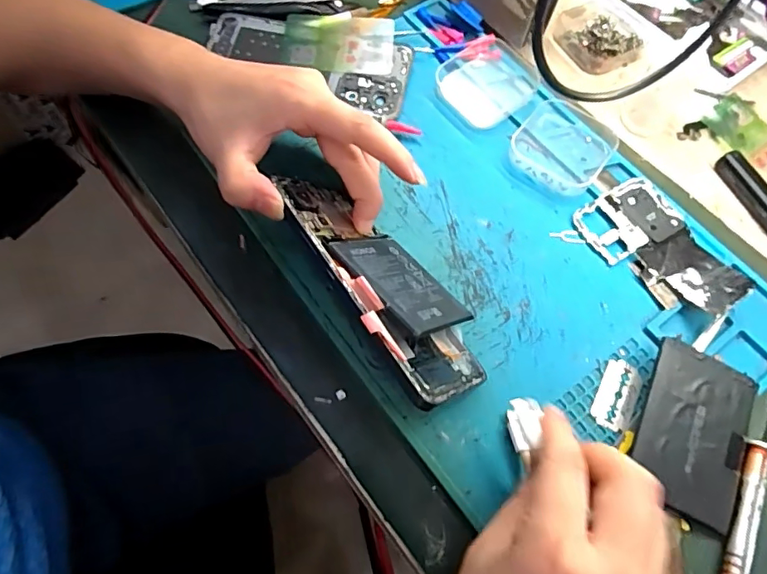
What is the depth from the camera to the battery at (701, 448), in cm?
29.2
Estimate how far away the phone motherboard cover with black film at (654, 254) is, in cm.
34.6
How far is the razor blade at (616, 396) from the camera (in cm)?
31.0
